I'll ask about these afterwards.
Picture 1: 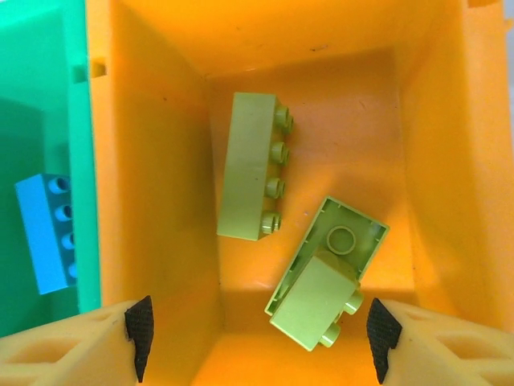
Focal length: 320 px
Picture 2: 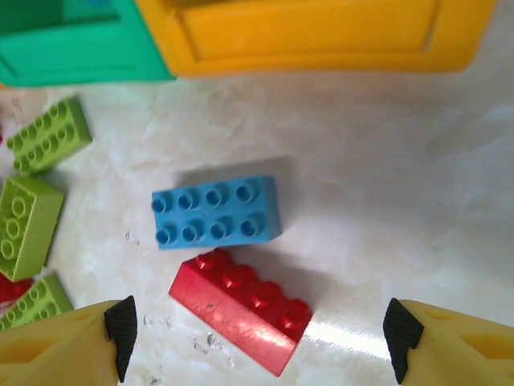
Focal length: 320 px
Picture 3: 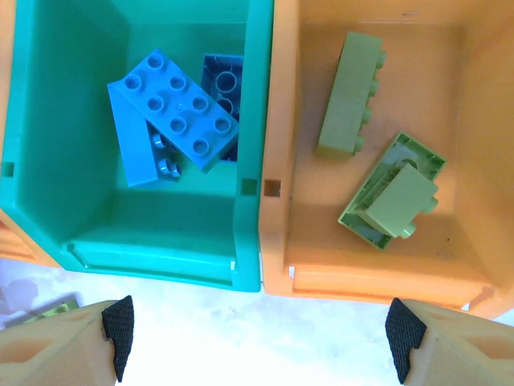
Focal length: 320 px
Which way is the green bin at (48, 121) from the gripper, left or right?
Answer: left
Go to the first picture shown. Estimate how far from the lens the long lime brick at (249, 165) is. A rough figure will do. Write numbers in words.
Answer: one hundred thirty-seven millimetres
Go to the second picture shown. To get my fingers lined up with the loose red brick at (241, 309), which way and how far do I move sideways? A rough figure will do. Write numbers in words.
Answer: left by eight millimetres
